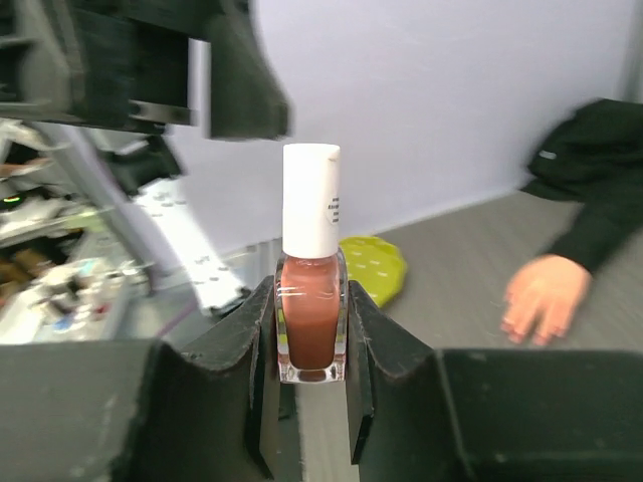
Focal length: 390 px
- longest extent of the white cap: 30 mm
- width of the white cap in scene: 15 mm
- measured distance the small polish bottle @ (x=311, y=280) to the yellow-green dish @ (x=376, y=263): 614 mm
